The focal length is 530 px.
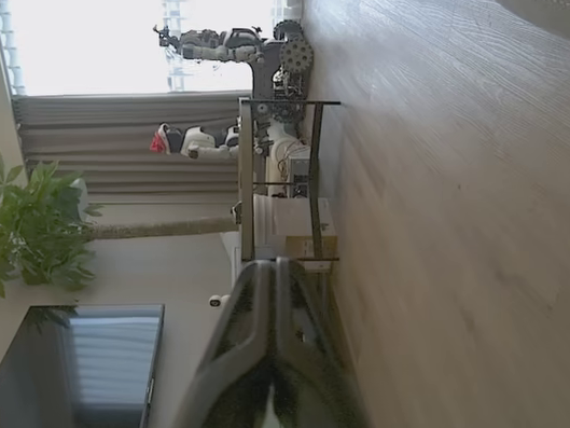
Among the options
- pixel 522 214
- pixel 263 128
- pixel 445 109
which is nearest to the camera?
pixel 522 214

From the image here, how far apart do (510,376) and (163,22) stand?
360.0 cm

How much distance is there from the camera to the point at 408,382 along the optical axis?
1.64 m

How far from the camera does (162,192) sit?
4288 millimetres

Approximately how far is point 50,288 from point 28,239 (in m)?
0.38

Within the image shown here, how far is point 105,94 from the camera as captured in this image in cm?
412.0

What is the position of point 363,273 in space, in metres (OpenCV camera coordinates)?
(0.313, 0.239, 2.183)

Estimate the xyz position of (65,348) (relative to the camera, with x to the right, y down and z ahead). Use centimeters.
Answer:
(-118.7, 72.8, 289.1)

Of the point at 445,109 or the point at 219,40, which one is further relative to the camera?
the point at 219,40

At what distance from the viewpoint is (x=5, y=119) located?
4131 millimetres

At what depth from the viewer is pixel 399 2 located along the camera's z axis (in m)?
1.59

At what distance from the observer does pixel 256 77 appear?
11.586 feet

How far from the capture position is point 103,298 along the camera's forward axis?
323.9 centimetres

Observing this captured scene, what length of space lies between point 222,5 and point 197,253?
182.6 centimetres

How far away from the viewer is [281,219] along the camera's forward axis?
8.718ft

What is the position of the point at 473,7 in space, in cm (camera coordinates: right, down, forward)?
(38.8, -42.6, 109.9)

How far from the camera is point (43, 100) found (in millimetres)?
4090

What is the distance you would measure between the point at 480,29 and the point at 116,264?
293.5 centimetres

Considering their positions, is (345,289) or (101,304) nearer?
(345,289)

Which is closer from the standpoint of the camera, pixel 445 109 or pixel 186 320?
pixel 445 109

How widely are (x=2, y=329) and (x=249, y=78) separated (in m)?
2.30

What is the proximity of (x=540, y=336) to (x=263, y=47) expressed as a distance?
2.84 m

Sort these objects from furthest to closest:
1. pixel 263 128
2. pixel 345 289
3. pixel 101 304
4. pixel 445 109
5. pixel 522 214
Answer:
pixel 263 128, pixel 101 304, pixel 345 289, pixel 445 109, pixel 522 214
